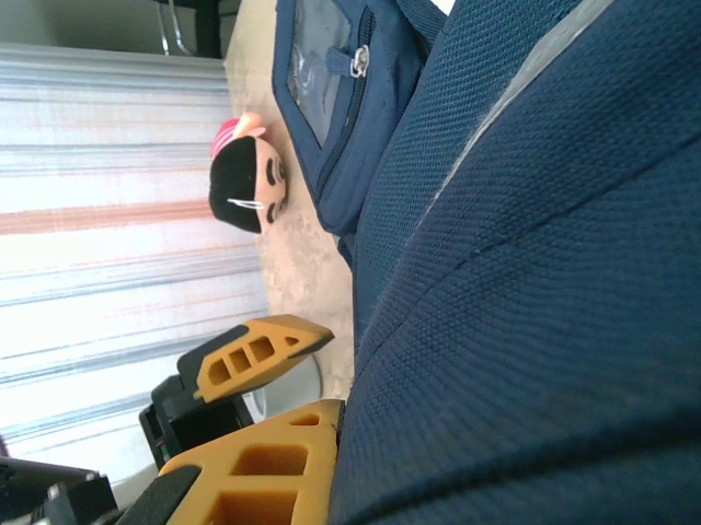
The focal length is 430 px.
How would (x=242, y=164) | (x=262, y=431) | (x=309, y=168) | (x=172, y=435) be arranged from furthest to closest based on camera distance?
1. (x=242, y=164)
2. (x=309, y=168)
3. (x=172, y=435)
4. (x=262, y=431)

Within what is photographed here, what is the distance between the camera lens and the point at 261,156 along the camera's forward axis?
0.493 meters

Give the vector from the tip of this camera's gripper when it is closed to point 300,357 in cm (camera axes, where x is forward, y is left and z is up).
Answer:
(11.9, 2.4, -1.4)

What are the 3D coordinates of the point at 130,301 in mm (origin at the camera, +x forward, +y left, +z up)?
(678, 343, -66)

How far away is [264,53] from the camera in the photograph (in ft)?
1.836

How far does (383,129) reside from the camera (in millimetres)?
182

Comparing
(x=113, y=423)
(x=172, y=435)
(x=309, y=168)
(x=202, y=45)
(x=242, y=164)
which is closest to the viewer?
(x=172, y=435)

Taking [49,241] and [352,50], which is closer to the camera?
[352,50]

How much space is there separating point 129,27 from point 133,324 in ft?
8.735

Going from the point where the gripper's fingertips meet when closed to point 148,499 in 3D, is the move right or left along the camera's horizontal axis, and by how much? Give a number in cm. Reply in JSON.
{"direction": "left", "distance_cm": 2.7}

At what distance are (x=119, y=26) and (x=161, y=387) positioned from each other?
121.50 inches

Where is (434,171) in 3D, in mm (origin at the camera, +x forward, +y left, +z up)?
(138, -28, 29)

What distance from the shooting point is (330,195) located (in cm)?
24.0

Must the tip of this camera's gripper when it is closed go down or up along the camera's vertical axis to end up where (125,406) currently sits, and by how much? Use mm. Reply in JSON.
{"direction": "down", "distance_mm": 189}

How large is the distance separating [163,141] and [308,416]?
29.89 inches

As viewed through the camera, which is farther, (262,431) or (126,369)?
(126,369)

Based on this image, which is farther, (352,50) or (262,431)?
(352,50)

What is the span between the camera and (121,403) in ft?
2.131

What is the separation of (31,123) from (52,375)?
0.382 m

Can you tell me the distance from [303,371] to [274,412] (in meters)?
0.057

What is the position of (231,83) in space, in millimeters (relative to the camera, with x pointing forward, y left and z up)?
(722, 195, 297)

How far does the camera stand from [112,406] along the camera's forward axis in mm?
644

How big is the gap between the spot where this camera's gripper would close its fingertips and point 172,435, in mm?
145

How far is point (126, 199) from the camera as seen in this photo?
697 millimetres

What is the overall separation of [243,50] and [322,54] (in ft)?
1.528

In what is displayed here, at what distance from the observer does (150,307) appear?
0.688 m

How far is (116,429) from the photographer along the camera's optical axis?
0.641 metres
